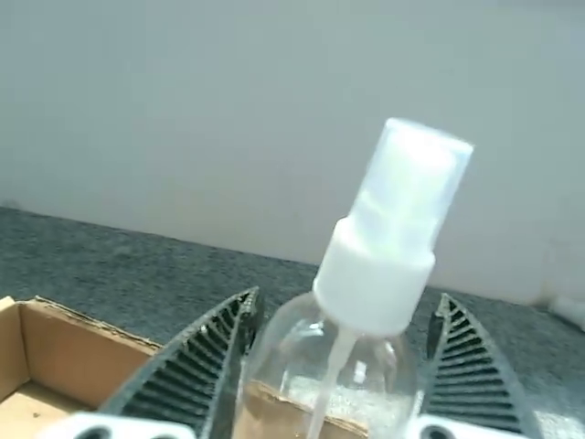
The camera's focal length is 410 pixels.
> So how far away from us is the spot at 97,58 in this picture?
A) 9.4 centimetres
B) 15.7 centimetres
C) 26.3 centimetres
C) 26.3 centimetres
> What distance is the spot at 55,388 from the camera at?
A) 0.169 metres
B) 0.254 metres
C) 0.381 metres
A) 0.169 metres
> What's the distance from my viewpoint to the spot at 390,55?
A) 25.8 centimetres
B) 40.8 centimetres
A) 25.8 centimetres
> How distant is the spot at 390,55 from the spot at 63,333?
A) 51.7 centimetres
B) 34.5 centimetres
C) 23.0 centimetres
C) 23.0 centimetres
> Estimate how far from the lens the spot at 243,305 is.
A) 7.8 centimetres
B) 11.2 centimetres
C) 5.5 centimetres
B) 11.2 centimetres
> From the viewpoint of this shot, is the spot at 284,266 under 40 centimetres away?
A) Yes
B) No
A) Yes
